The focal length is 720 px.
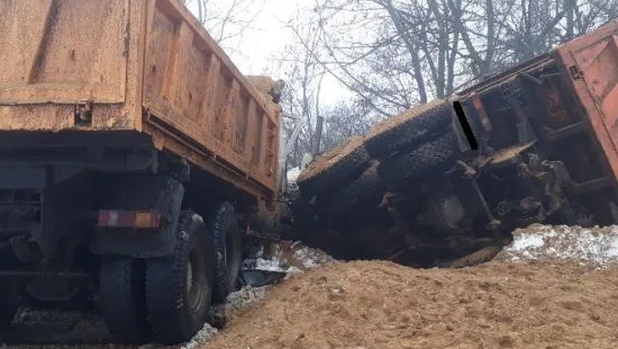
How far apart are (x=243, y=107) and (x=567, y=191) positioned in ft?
11.1

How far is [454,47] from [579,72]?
726 cm

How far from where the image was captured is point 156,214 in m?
4.73

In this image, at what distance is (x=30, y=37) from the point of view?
14.0ft

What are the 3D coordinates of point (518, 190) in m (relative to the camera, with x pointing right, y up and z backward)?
(2.15, -0.17, -7.53)

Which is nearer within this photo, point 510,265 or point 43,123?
point 43,123

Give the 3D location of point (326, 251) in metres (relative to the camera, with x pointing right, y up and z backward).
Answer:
(0.21, -0.94, -8.80)

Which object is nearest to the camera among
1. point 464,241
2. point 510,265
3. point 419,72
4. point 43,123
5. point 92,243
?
point 43,123

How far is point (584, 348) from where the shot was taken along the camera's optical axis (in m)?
4.53

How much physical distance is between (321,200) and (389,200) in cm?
85

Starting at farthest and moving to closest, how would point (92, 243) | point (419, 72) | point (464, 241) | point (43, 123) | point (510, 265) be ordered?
point (419, 72)
point (464, 241)
point (510, 265)
point (92, 243)
point (43, 123)

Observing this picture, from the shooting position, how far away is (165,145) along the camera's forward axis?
4662mm

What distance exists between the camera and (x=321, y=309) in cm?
547

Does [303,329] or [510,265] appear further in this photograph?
[510,265]

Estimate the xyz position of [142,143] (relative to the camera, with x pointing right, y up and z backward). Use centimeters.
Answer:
(-104, 19, -443)

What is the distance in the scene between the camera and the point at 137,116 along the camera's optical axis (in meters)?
4.06

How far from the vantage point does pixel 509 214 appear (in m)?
7.48

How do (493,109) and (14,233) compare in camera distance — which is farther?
(493,109)

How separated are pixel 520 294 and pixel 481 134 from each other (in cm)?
260

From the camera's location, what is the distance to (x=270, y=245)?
8.82 meters

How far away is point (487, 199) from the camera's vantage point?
7674 mm

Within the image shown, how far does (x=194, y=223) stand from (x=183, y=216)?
143 mm

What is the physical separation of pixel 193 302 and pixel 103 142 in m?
1.64
